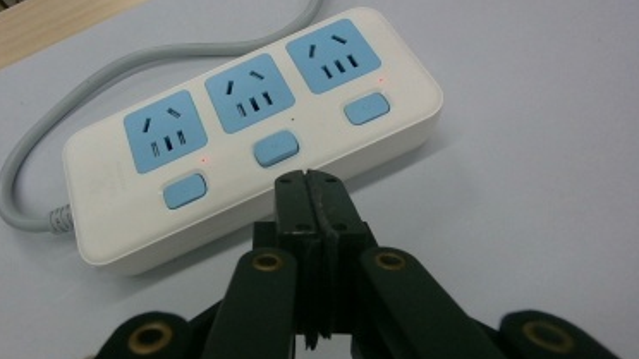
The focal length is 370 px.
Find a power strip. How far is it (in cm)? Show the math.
Pixel: (323, 102)
Opposite edges: (74, 218), (417, 61)
Apparent size = √((417 − 74)² + (218 − 61)²) = 377 px
Actual size ≈ 16.4 cm
Depth = focal length × actual size / apparent size = 370 × 16.4 / 377 = 16.1 cm
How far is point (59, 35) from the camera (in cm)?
28.7
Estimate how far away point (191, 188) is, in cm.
15.5
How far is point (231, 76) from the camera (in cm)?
17.5
